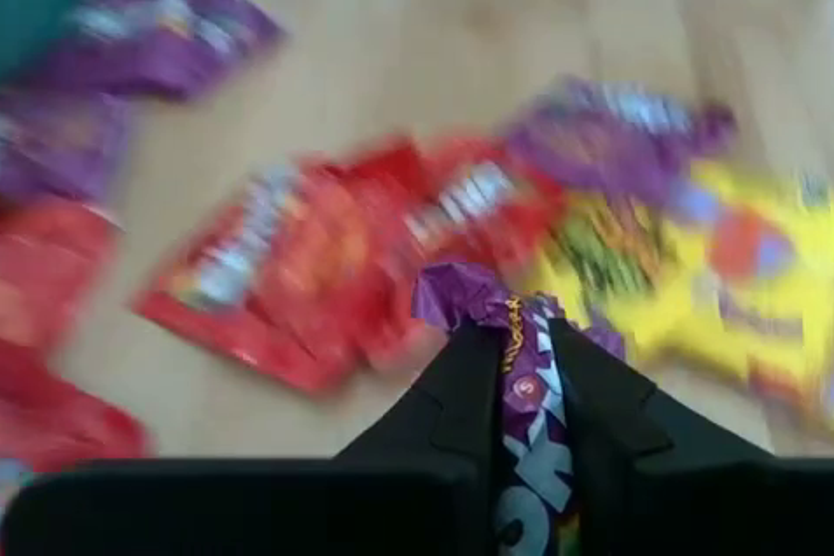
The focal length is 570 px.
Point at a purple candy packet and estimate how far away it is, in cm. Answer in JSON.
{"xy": [170, 30], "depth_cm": 23.9}
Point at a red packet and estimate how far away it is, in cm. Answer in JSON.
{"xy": [6, 268], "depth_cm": 16.8}
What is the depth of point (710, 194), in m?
0.188
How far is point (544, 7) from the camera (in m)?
0.294
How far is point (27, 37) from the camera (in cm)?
22.9
